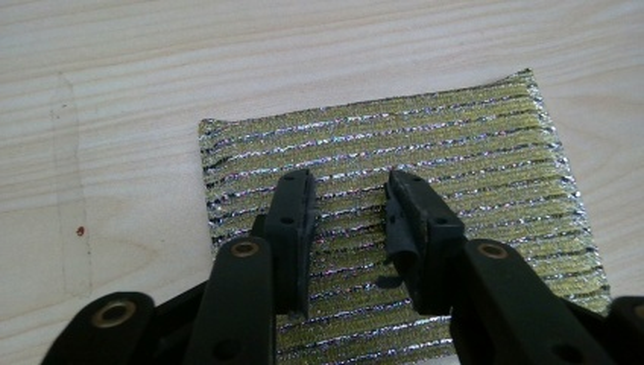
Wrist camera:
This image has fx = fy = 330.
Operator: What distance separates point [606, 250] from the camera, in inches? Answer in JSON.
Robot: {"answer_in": 4.8}
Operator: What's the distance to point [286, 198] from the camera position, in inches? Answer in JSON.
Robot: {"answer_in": 3.4}
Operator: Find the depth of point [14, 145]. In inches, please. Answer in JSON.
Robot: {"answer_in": 5.0}
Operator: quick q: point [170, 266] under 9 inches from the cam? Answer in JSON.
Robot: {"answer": true}
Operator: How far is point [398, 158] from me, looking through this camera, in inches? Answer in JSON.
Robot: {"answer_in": 5.1}
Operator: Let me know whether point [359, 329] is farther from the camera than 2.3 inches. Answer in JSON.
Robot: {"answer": true}
